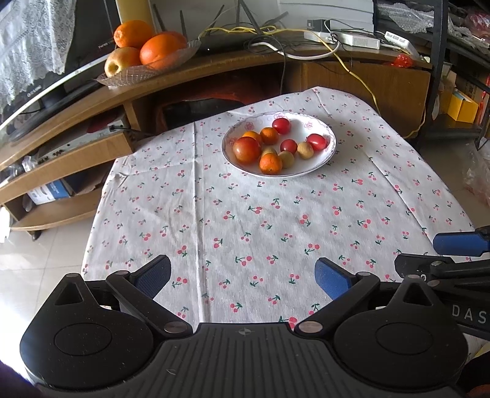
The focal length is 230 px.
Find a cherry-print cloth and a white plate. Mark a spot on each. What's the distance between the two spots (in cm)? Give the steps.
Cherry-print cloth: pixel (244, 241), depth ~ 27.8 cm
White plate: pixel (303, 125), depth ~ 39.2 cm
Difference across the image ~ 22.0 cm
Depth difference = 39.2 - 27.8 = 11.4 cm
Straight-line distance = sqrt(difference across the image**2 + depth difference**2) = sqrt(22.0**2 + 11.4**2) = 24.8 cm
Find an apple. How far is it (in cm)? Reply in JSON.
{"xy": [121, 58], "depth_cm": 33.6}
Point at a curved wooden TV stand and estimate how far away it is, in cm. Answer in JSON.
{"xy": [303, 75], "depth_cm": 47.2}
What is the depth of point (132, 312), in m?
0.068
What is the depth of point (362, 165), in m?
0.333
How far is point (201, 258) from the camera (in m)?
0.269
